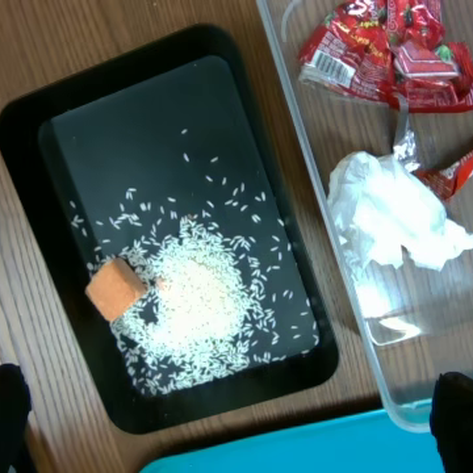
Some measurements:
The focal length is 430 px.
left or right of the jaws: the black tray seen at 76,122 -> Left
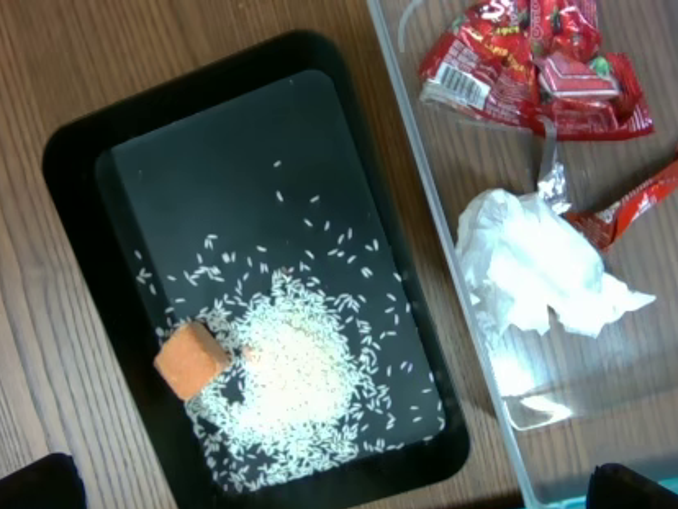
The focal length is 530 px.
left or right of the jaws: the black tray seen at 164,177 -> Left
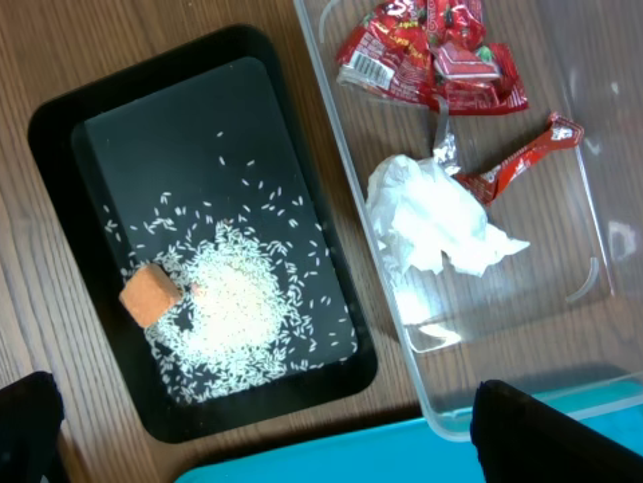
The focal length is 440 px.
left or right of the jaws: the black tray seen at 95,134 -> Left
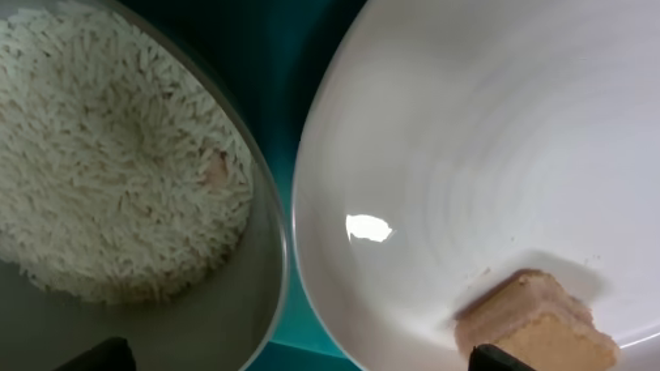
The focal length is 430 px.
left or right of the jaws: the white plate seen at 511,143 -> Right
